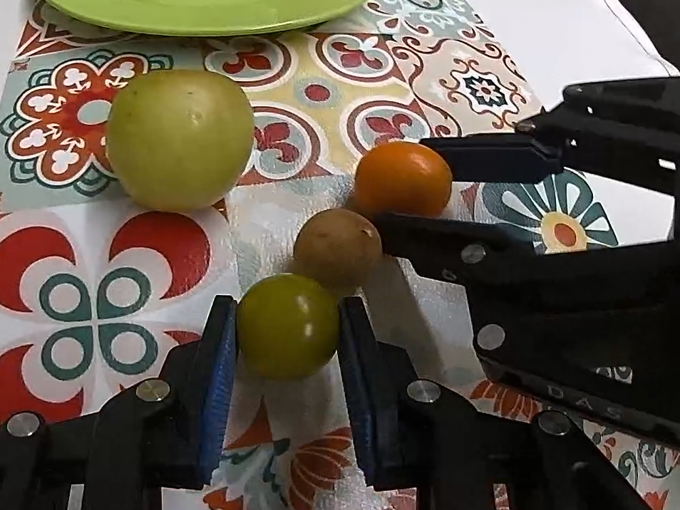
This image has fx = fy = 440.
[INFO] the patterned runner depth from viewpoint: 13.4 cm
[INFO] the big pale green fruit located at (179, 130) aperture needed: 4.6 cm
[INFO] the patterned runner located at (88, 285)–the big pale green fruit located at (179, 130) distance: 6.1 cm
